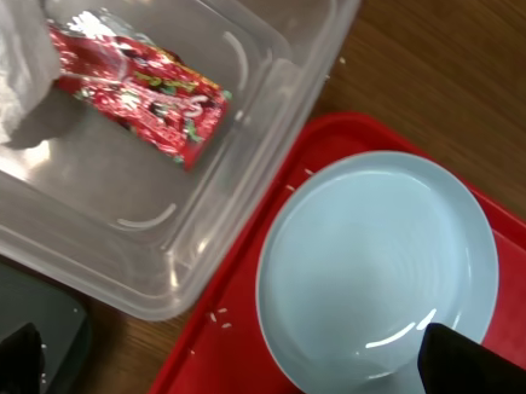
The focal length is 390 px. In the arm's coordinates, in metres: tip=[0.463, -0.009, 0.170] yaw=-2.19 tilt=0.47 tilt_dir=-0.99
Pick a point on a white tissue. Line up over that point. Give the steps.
White tissue: at (9, 67)
Spot straight below the gripper: (199, 279)
Offset right in the picture ≈ -0.099 m
Offset up in the picture ≈ 0.106 m
Picture right, in the arm's axes = (cos(yaw), sin(yaw)) = (cos(-2.19), sin(-2.19)) = (-0.580, -0.814)
Picture up, in the arm's axes = (-sin(yaw), cos(yaw)) = (0.814, -0.580)
Move = offset right × picture right + offset up × picture up = -0.099 × (-0.580, -0.814) + 0.106 × (0.814, -0.580) = (0.144, 0.019) m
Target = tip + move = (0.463, -0.009) + (0.144, 0.019) = (0.607, 0.010) m
Distance to move = √(0.144² + 0.019²) = 0.145 m
Already lined up (within 0.02 m)? 0.145 ≥ 0.02, so no
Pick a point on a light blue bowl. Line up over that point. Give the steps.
Light blue bowl: at (380, 266)
Spot straight below the gripper: (199, 279)
Offset right in the picture ≈ 0.144 m
Offset up in the picture ≈ -0.015 m, ignoring height (the point only appears above the landing spot because of the viewpoint)
Picture right, in the arm's axes = (cos(yaw), sin(yaw)) = (cos(-2.19), sin(-2.19)) = (-0.580, -0.814)
Picture up, in the arm's axes = (-sin(yaw), cos(yaw)) = (0.814, -0.580)
Move = offset right × picture right + offset up × picture up = 0.144 × (-0.580, -0.814) + (-0.015) × (0.814, -0.580) = (-0.096, -0.109) m
Target = tip + move = (0.463, -0.009) + (-0.096, -0.109) = (0.367, -0.118) m
Distance to move = √((-0.096)² + (-0.109)²) = 0.145 m
Already lined up (within 0.02 m)? 0.145 ≥ 0.02, so no
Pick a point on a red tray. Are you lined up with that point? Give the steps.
Red tray: at (221, 380)
Spot straight below the gripper: (199, 279)
Offset right in the picture ≈ 0.025 m
Offset up in the picture ≈ -0.094 m
Picture right, in the arm's axes = (cos(yaw), sin(yaw)) = (cos(-2.19), sin(-2.19)) = (-0.580, -0.814)
Picture up, in the arm's axes = (-sin(yaw), cos(yaw)) = (0.814, -0.580)
Move = offset right × picture right + offset up × picture up = 0.025 × (-0.580, -0.814) + (-0.094) × (0.814, -0.580) = (-0.091, 0.034) m
Target = tip + move = (0.463, -0.009) + (-0.091, 0.034) = (0.372, 0.025) m
Distance to move = √((-0.091)² + 0.034²) = 0.097 m
Lined up (within 0.02 m)? 0.097 ≥ 0.02, so no
